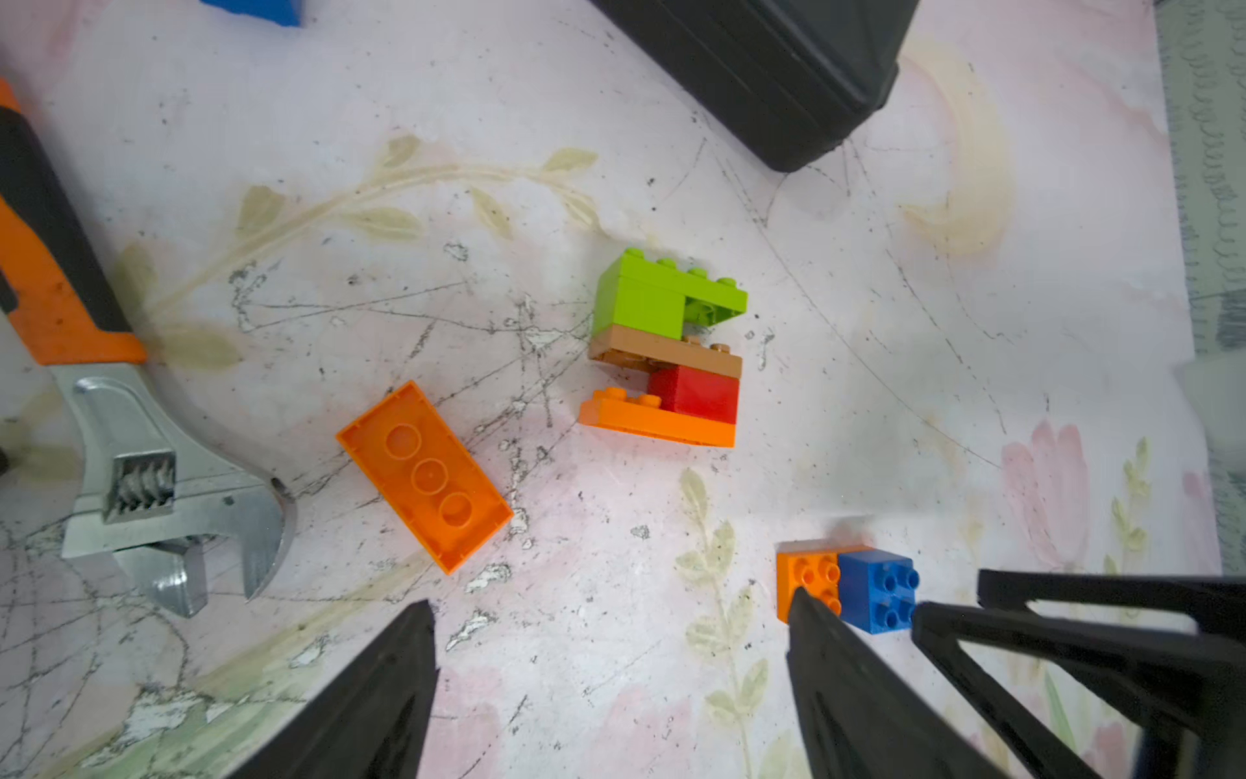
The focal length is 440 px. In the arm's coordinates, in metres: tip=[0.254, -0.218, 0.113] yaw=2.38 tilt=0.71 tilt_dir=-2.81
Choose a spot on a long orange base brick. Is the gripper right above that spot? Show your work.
Long orange base brick: pixel (657, 421)
Spot straight below the gripper: (528, 539)
Offset right in the image ≈ 0.045 m
Offset up in the image ≈ 0.047 m
Image right, in the arm's axes = (cos(yaw), sin(yaw)) = (cos(2.38), sin(2.38)) = (-0.724, 0.690)
Image up, in the arm's axes = (-sin(yaw), cos(yaw)) = (-0.690, -0.724)
Move = offset right × image right + offset up × image up = 0.045 × (-0.724, 0.690) + 0.047 × (-0.690, -0.724) = (-0.065, -0.003) m
Target = tip + move = (0.254, -0.218) + (-0.065, -0.003) = (0.189, -0.221) m
Length of the move = √((-0.065)² + (-0.003)²) = 0.065 m
Lined up (within 0.02 m)? 0.065 ≥ 0.02, so no
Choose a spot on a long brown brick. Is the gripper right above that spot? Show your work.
Long brown brick: pixel (668, 354)
Spot straight below the gripper: (528, 539)
Offset right in the image ≈ 0.051 m
Offset up in the image ≈ 0.073 m
Image right, in the arm's axes = (cos(yaw), sin(yaw)) = (cos(2.38), sin(2.38)) = (-0.724, 0.690)
Image up, in the arm's axes = (-sin(yaw), cos(yaw)) = (-0.690, -0.724)
Move = offset right × image right + offset up × image up = 0.051 × (-0.724, 0.690) + 0.073 × (-0.690, -0.724) = (-0.087, -0.018) m
Target = tip + move = (0.254, -0.218) + (-0.087, -0.018) = (0.167, -0.236) m
Length of the move = √((-0.087)² + (-0.018)²) = 0.089 m
Lined up (within 0.02 m)? 0.089 ≥ 0.02, so no
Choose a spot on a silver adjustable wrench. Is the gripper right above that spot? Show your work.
Silver adjustable wrench: pixel (169, 485)
Spot straight below the gripper: (528, 539)
Offset right in the image ≈ -0.117 m
Offset up in the image ≈ 0.026 m
Image right, in the arm's axes = (cos(yaw), sin(yaw)) = (cos(2.38), sin(2.38)) = (-0.724, 0.690)
Image up, in the arm's axes = (-sin(yaw), cos(yaw)) = (-0.690, -0.724)
Move = offset right × image right + offset up × image up = -0.117 × (-0.724, 0.690) + 0.026 × (-0.690, -0.724) = (0.067, -0.100) m
Target = tip + move = (0.254, -0.218) + (0.067, -0.100) = (0.321, -0.318) m
Length of the move = √(0.067² + (-0.100)²) = 0.120 m
Lined up (within 0.02 m)? 0.120 ≥ 0.02, so no
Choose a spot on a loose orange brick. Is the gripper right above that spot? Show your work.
Loose orange brick: pixel (425, 476)
Spot straight below the gripper: (528, 539)
Offset right in the image ≈ -0.042 m
Offset up in the image ≈ 0.028 m
Image right, in the arm's axes = (cos(yaw), sin(yaw)) = (cos(2.38), sin(2.38)) = (-0.724, 0.690)
Image up, in the arm's axes = (-sin(yaw), cos(yaw)) = (-0.690, -0.724)
Move = offset right × image right + offset up × image up = -0.042 × (-0.724, 0.690) + 0.028 × (-0.690, -0.724) = (0.011, -0.049) m
Target = tip + move = (0.254, -0.218) + (0.011, -0.049) = (0.265, -0.267) m
Length of the move = √(0.011² + (-0.049)²) = 0.050 m
Lined up (within 0.02 m)? 0.050 ≥ 0.02, so no
